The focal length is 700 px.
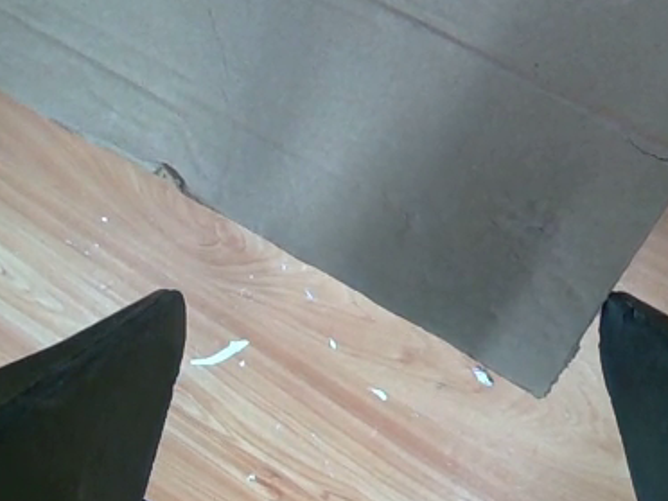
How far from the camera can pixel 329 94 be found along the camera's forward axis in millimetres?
149

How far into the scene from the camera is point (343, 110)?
0.489ft

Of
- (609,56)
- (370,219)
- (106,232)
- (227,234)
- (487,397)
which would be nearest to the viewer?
(609,56)

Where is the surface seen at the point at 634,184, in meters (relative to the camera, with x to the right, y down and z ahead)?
(0.056, -0.012, 0.126)

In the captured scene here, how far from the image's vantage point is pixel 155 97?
0.167 meters

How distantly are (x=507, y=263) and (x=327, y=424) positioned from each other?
163 mm

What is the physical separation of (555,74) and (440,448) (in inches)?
6.93

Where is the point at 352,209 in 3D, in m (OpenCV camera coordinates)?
(0.004, -0.009, 0.156)

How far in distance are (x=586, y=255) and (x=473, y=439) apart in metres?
0.142

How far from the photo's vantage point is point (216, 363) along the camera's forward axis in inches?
11.86

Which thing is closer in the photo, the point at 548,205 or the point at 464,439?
the point at 548,205

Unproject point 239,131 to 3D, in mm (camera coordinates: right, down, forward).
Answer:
(-21, -27, 161)

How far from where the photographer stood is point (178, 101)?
16.5 centimetres

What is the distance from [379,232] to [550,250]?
0.123 feet

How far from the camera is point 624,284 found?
0.693ft

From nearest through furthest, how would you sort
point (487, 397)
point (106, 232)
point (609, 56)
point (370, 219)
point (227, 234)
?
point (609, 56) < point (370, 219) < point (487, 397) < point (227, 234) < point (106, 232)

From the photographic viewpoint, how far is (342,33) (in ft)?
0.471

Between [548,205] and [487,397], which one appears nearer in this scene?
[548,205]

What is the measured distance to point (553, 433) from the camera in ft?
0.797

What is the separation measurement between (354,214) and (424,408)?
130 mm

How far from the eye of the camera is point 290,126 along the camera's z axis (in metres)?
0.155

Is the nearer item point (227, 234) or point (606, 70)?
point (606, 70)

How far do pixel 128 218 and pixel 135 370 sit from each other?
172 millimetres
